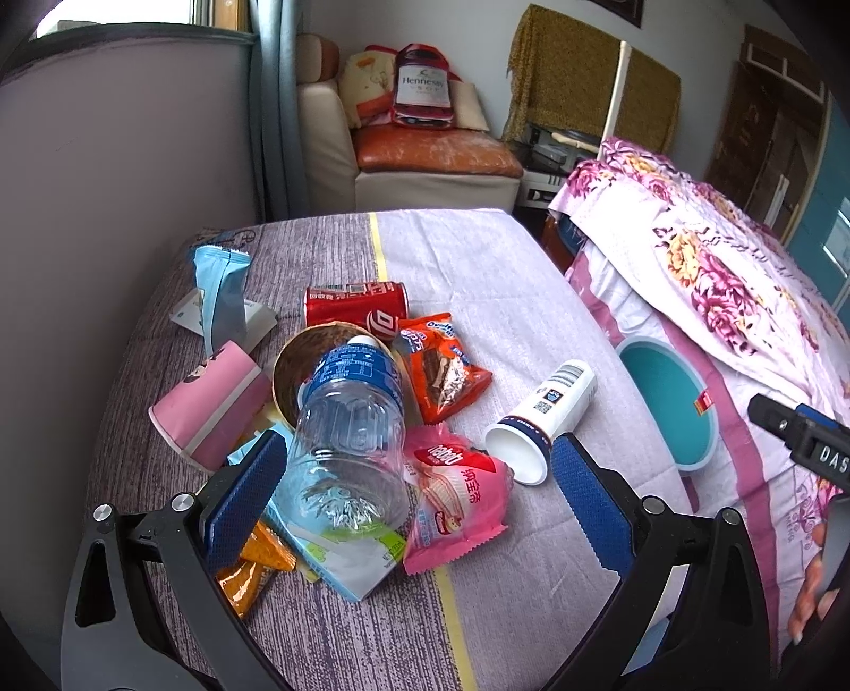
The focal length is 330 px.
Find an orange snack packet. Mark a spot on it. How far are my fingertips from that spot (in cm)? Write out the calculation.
Where the fingertips would meet: at (415, 431), depth: about 13.1 cm
Orange snack packet: at (444, 372), depth: about 26.8 cm
Forward = object depth - fingertip depth = 26.8 - 13.1 = 13.7 cm
Right of the fingertips: about 2.4 cm
Down from the fingertips: about -1.3 cm
Straight-line distance = sqrt(forward^2 + right^2 + down^2) = sqrt(13.7^2 + 2.4^2 + (-1.3)^2) = 14.0 cm
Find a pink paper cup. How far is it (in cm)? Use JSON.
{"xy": [213, 404], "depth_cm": 18.7}
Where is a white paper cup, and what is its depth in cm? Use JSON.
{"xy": [547, 420], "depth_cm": 21.5}
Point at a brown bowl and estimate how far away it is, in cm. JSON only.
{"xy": [295, 367], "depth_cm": 25.4}
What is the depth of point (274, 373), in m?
0.229
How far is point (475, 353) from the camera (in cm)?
31.6
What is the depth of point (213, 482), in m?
0.072
